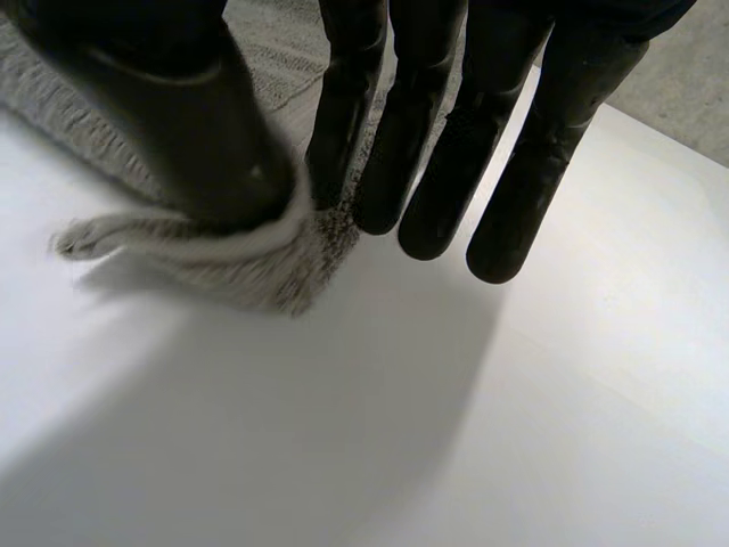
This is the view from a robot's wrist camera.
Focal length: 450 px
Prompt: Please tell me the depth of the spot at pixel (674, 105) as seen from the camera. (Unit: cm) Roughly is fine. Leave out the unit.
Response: 55

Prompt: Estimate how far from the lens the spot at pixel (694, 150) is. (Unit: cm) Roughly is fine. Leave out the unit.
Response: 56

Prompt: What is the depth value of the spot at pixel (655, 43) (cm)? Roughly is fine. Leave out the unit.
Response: 53

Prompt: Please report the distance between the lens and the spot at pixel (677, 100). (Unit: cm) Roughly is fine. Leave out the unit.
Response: 55

